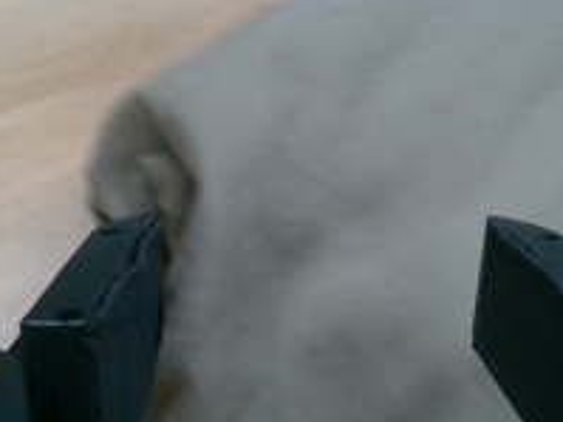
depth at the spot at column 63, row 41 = 21.8 centimetres.
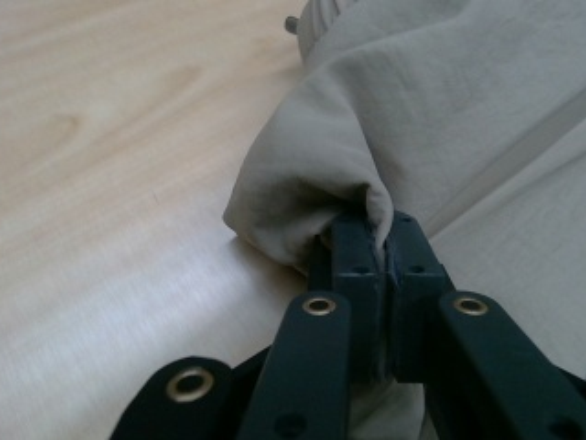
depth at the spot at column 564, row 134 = 15.3 centimetres.
